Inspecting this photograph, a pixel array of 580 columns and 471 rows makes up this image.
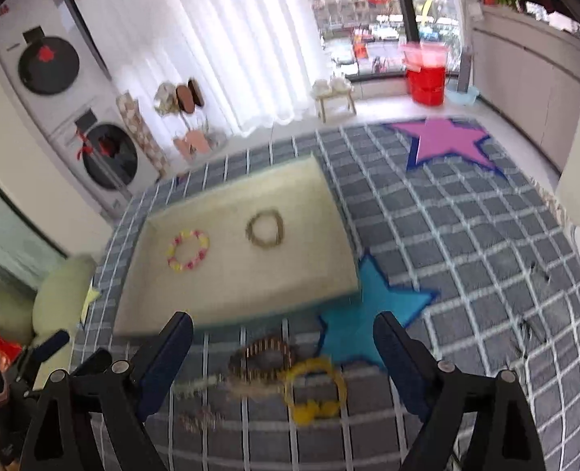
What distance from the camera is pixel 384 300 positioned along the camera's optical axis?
0.210m

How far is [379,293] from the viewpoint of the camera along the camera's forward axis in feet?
0.708

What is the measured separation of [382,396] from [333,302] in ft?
0.296

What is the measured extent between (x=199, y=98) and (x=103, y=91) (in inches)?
30.15

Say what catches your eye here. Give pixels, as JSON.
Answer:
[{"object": "pink-and-yellow bead bracelet", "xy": [188, 250]}, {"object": "dull gold chain bracelet", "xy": [265, 230]}, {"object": "cream tray", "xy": [232, 316]}, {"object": "brown bead bracelet", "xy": [262, 359]}, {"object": "yellow bracelet", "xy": [315, 391]}]

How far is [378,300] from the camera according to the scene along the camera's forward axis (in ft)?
0.695

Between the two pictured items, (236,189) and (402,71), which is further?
(402,71)

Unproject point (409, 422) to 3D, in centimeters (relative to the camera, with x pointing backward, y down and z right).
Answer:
(-13.6, 14.3, 9.5)

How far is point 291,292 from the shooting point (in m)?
0.239

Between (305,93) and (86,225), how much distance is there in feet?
5.284

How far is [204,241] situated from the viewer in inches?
12.29

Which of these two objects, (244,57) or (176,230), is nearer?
(176,230)

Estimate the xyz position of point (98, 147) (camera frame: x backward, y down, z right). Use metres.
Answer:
(-1.187, -0.594, -1.225)

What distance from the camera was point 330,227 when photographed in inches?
10.93

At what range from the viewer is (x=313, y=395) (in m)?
0.174

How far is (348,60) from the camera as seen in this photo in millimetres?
1502

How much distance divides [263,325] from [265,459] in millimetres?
128

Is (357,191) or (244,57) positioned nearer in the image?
(357,191)
